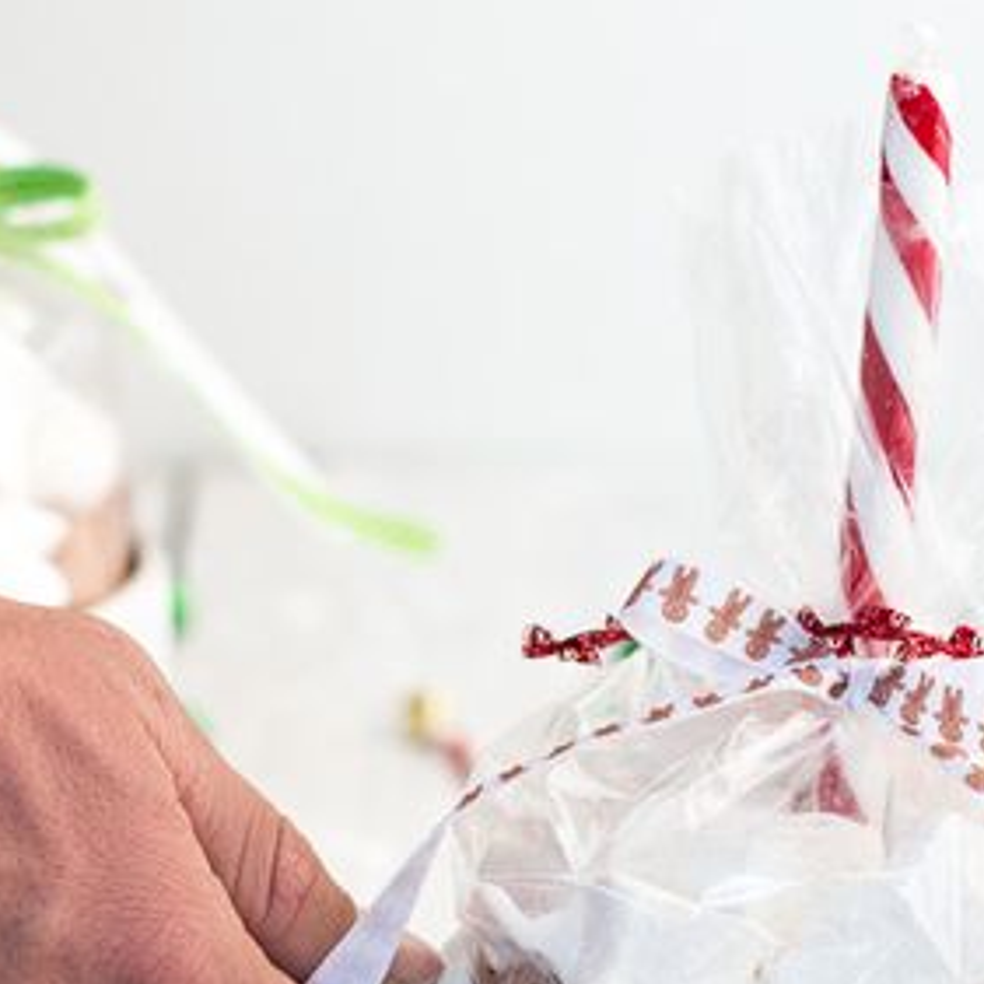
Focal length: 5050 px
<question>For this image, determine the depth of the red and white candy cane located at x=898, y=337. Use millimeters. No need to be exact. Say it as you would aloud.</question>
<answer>six hundred fifty-nine millimetres</answer>
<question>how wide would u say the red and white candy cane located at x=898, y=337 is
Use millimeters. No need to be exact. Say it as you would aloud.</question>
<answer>nine millimetres</answer>
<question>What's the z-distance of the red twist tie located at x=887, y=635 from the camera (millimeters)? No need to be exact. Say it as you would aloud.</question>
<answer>six hundred seventy-one millimetres</answer>
